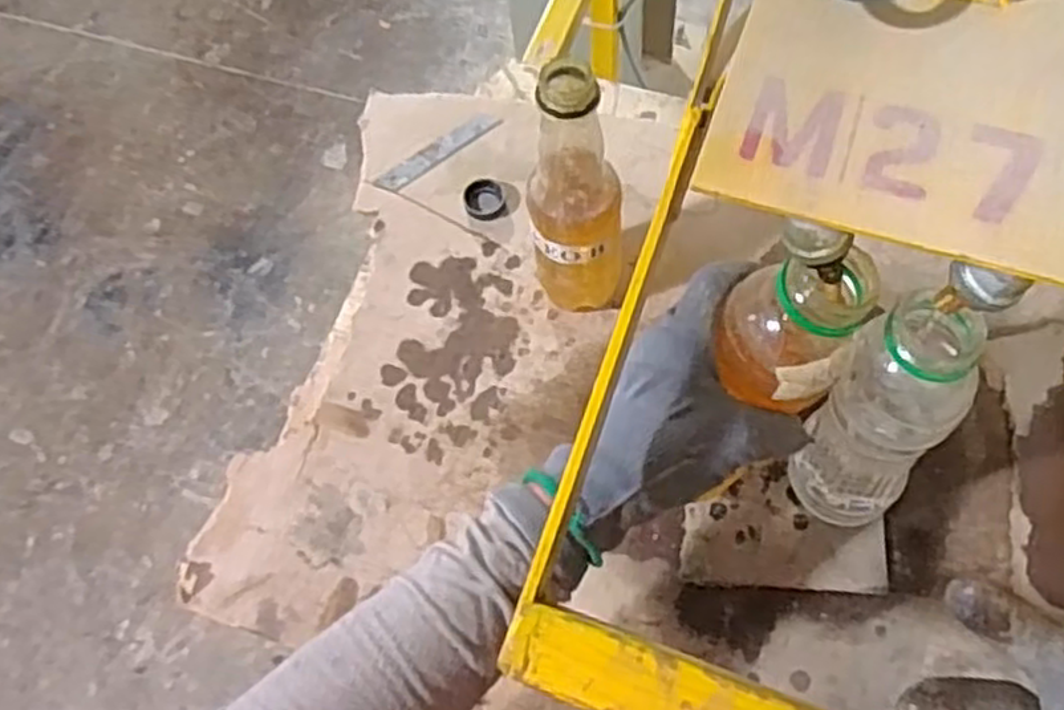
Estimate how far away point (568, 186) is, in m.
0.502
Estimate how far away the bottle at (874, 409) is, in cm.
46.2
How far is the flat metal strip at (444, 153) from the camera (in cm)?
67.8
